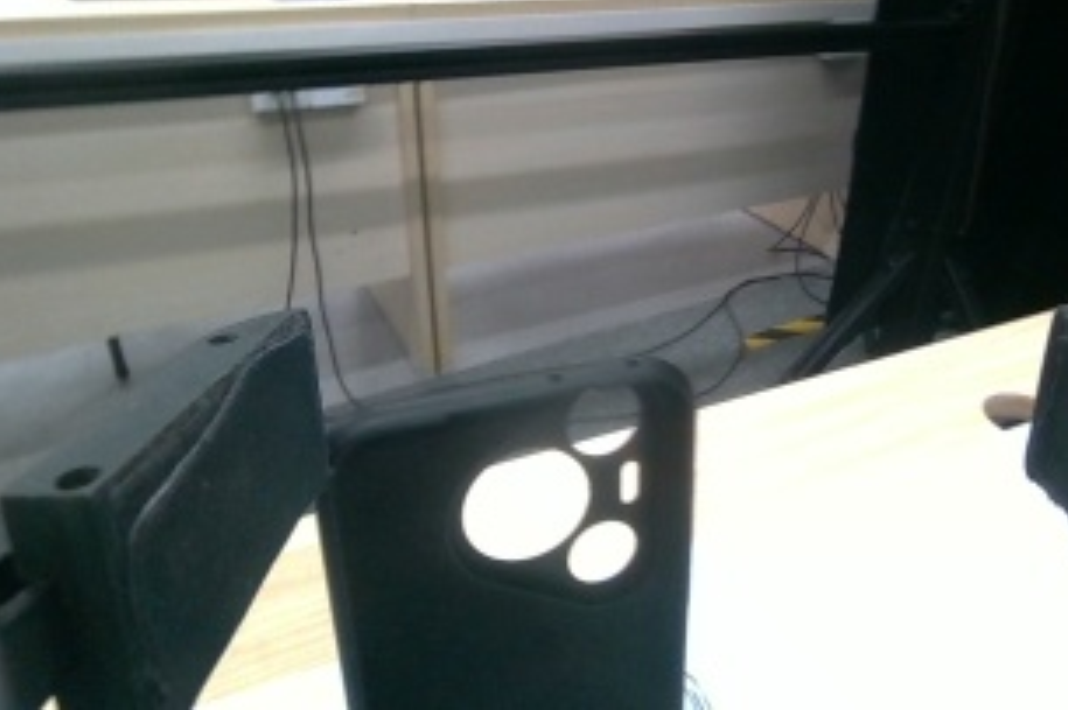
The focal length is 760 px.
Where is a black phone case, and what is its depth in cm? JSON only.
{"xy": [474, 631], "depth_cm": 16.0}
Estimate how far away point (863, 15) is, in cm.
150.3
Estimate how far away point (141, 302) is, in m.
1.23
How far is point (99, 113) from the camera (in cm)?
108.7
